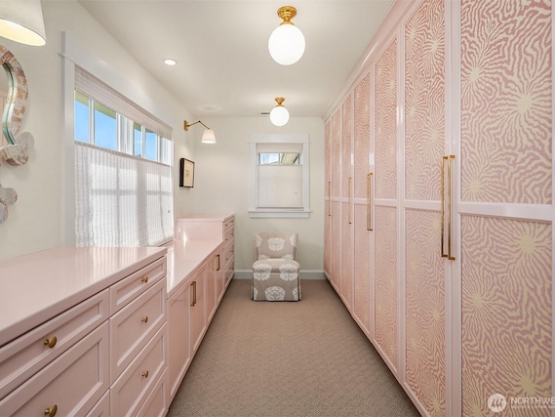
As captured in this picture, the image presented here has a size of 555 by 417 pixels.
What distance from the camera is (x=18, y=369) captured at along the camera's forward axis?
724 mm

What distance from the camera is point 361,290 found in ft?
9.52

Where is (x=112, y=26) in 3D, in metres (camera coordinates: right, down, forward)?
(-1.19, -1.31, 2.18)

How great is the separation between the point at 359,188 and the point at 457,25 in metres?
1.68

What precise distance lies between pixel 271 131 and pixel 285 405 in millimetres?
3873

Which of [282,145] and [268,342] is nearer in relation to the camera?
[268,342]

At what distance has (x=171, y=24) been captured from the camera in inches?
86.4

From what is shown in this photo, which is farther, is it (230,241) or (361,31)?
(230,241)

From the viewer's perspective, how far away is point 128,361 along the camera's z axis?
1.25 metres

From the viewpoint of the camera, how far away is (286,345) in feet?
8.85

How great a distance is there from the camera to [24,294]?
0.88 m

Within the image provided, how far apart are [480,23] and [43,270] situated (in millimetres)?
1967

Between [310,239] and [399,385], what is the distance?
2897 mm

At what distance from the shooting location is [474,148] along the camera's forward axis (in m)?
1.30

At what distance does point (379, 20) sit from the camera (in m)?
2.21

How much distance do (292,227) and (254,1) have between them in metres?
3.40

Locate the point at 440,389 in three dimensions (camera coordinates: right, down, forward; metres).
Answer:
(0.81, 0.90, 1.57)

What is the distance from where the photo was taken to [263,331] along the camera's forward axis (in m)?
2.96

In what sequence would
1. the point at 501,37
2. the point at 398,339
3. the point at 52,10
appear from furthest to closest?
the point at 398,339, the point at 52,10, the point at 501,37

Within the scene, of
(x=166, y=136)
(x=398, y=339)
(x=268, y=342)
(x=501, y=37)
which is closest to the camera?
(x=501, y=37)

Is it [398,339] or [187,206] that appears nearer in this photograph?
[398,339]

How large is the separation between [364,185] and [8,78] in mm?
2497

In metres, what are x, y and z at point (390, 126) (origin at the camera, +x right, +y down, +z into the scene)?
(0.78, -0.57, 2.18)
